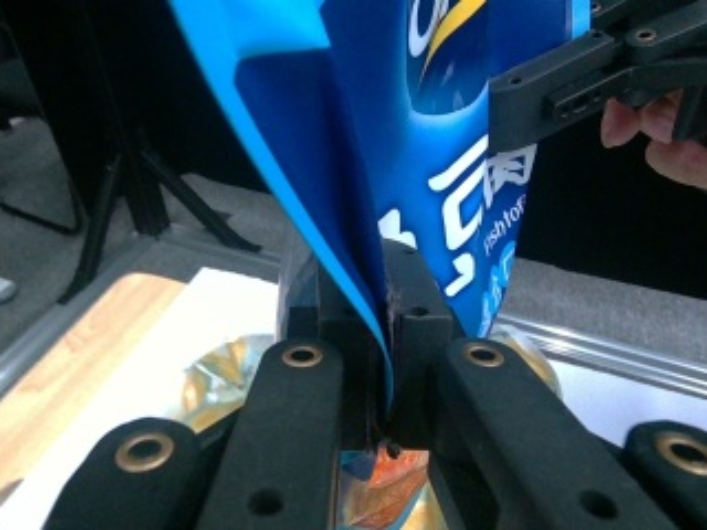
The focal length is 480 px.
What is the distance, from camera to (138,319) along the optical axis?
1.517 ft

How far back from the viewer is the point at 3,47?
5.339ft

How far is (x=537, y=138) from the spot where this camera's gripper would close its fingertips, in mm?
83

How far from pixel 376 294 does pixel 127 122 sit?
53.92 inches

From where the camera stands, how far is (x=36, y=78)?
1.091 meters

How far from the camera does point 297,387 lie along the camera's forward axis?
0.218 feet

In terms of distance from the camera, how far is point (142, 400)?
0.377 metres

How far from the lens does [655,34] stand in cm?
13.5

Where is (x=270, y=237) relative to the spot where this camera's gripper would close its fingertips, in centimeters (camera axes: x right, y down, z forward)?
(-26.8, -9.4, 139.8)

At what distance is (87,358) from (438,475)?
1.434 feet

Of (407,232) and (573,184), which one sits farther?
(573,184)

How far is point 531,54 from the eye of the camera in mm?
157

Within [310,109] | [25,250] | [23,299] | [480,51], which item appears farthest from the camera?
[25,250]

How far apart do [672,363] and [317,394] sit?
4.571 ft

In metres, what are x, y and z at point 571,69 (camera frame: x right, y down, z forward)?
(0.062, -0.056, 0.142)

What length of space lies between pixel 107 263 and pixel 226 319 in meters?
1.118

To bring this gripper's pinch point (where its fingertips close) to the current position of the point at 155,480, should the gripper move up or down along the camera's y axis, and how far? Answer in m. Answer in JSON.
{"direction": "down", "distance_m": 0.017}

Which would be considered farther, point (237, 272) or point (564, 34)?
point (237, 272)

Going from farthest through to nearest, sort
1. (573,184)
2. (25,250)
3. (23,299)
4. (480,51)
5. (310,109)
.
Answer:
1. (25,250)
2. (23,299)
3. (573,184)
4. (480,51)
5. (310,109)

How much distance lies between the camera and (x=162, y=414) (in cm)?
36.4

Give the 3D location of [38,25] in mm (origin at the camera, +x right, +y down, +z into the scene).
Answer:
(-721, -550, 1035)

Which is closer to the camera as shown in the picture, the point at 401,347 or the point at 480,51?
the point at 401,347

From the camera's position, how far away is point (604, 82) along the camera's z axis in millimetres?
142

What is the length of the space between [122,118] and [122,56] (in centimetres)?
15.4

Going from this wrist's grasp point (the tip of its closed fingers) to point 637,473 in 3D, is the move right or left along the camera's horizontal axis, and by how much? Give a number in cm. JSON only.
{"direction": "right", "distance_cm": 3.1}

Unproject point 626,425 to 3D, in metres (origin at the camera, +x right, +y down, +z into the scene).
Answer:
(0.210, 0.124, 0.385)

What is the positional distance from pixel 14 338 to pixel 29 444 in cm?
101.5
